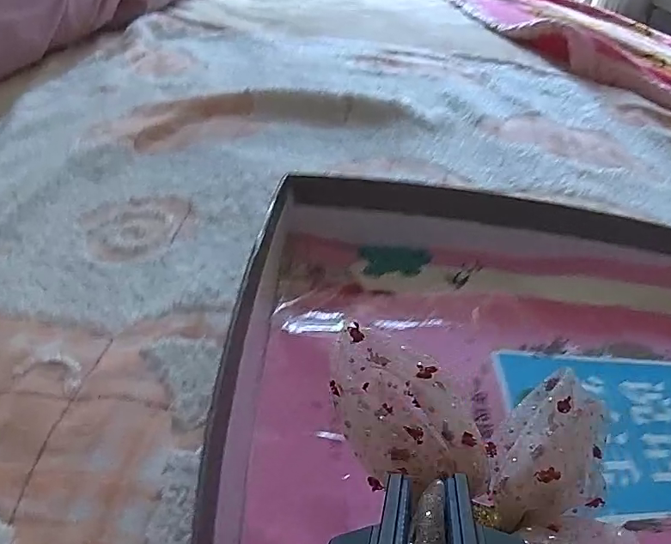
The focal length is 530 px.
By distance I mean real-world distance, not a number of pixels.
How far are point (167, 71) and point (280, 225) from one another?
1.133 feet

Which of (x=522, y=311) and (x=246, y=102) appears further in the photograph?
(x=246, y=102)

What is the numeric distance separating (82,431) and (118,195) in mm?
176

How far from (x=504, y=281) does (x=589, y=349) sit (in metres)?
0.056

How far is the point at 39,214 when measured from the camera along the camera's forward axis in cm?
29.0

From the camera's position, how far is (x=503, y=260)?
0.269 meters

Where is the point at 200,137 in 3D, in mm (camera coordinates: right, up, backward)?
(-100, 100, -375)

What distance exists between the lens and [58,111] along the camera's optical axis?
401 mm

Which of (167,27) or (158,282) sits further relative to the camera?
(167,27)

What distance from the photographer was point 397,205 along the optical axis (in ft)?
0.859

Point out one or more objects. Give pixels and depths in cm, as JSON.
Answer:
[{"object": "sheer pink bow", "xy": [390, 403], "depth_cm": 13.0}, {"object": "shallow box", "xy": [511, 215], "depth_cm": 26.2}]

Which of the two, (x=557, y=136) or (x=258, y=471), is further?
(x=557, y=136)

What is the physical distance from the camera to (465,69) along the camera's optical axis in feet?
1.818

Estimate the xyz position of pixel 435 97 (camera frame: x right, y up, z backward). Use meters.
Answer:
(0.086, 0.164, -0.466)

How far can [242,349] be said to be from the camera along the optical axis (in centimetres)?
17.1

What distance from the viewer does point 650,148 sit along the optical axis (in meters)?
0.460

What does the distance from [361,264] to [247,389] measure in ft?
0.344

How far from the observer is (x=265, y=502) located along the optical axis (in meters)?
0.155
